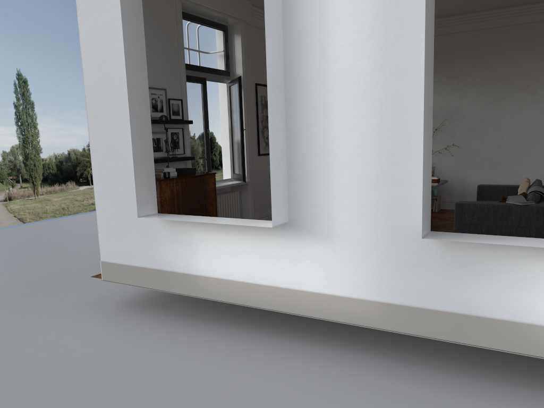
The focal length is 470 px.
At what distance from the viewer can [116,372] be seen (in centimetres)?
429

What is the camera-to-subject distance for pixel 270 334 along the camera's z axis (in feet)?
16.3

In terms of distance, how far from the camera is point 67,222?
1274cm

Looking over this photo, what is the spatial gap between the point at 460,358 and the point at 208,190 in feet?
12.5

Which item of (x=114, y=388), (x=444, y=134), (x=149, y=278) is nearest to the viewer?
(x=114, y=388)

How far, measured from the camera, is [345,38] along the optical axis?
151 inches

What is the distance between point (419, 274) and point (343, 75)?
175 cm

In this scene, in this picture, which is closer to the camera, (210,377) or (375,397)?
(375,397)

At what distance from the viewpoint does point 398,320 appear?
398 centimetres

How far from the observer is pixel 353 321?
419 cm

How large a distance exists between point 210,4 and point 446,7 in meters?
4.66

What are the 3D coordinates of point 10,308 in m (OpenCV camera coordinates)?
(-3.39, 1.22, 6.10)

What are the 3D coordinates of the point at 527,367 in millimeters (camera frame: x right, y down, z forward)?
(2228, 1336, 4111)

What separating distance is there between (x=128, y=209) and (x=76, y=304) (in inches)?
67.2

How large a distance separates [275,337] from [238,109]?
13.8 ft

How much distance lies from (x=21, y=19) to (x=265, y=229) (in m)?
6.67

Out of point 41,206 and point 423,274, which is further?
point 41,206

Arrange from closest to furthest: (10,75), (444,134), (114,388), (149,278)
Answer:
1. (114,388)
2. (149,278)
3. (10,75)
4. (444,134)

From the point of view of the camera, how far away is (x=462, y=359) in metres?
4.30

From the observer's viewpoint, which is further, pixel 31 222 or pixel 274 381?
pixel 31 222

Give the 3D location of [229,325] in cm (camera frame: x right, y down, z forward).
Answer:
(-48, 125, 526)

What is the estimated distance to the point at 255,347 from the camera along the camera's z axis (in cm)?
469

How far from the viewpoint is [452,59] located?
975cm
